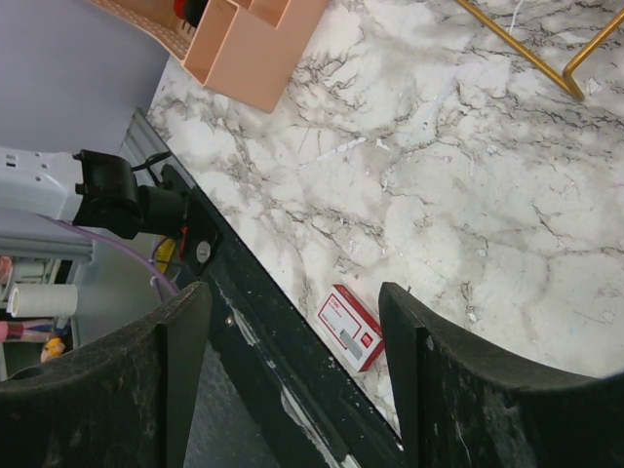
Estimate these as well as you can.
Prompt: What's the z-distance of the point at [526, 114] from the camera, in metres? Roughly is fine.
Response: The camera sees the point at [526, 114] at a depth of 0.29 m.

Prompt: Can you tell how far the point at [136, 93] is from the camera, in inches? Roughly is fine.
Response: The range from the camera to the point at [136, 93] is 29 in.

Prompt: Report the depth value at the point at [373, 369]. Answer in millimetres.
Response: The point at [373, 369] appears at a camera distance of 346 mm.

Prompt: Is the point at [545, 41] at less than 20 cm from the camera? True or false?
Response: False

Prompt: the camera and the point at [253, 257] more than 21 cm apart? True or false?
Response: True

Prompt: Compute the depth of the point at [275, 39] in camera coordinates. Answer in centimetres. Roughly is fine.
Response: From the viewpoint of this photo, the point at [275, 39] is 43 cm away.

